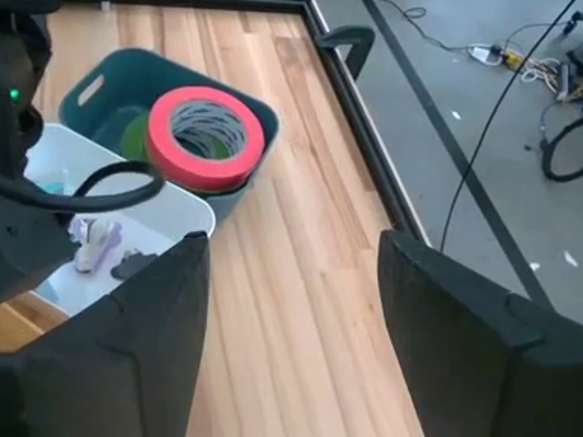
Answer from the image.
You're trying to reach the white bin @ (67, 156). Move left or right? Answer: left
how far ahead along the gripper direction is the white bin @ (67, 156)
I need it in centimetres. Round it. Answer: 35 cm
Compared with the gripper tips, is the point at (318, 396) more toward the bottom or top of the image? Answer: bottom
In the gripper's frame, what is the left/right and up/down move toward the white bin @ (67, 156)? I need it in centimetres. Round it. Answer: 19 cm to the left / 10 cm down
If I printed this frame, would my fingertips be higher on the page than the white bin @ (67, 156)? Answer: no
